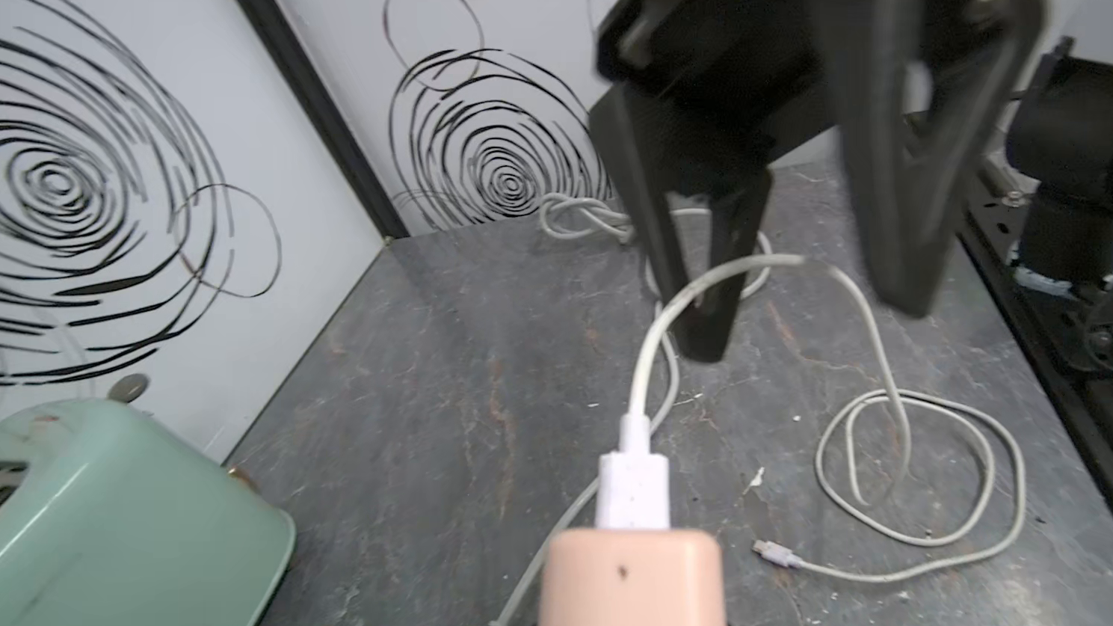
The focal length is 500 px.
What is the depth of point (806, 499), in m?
0.32
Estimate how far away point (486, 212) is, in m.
0.78
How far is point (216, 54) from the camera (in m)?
0.56
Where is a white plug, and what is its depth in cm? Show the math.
Location: (625, 512)
Edges: (599, 471), (668, 471)
Size in pixels = 668 - 599 = 69 px
Physical size ≈ 1.4 cm
Depth = focal length * physical size / size in pixels = 500 * 1.4 / 69 = 10.1 cm
